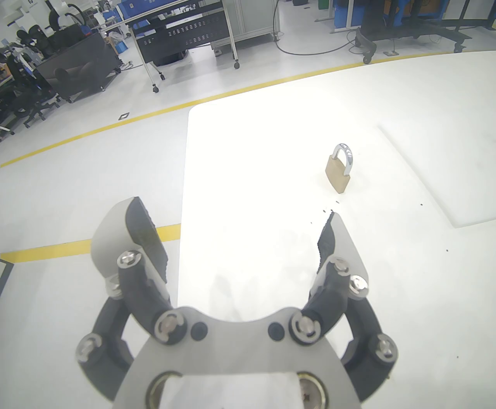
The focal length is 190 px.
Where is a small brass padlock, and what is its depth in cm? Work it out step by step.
Position in the image: (337, 174)
Edges: (333, 188), (346, 144)
Apparent span = sqrt((346 - 333)^2 + (188 - 144)^2) = 46 px
Physical span ≈ 6.3 cm
Depth = focal length * physical span / apparent span = 190 * 6.3 / 46 = 26.0 cm
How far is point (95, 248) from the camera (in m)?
0.085
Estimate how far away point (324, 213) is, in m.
0.247
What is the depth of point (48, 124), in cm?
270.9
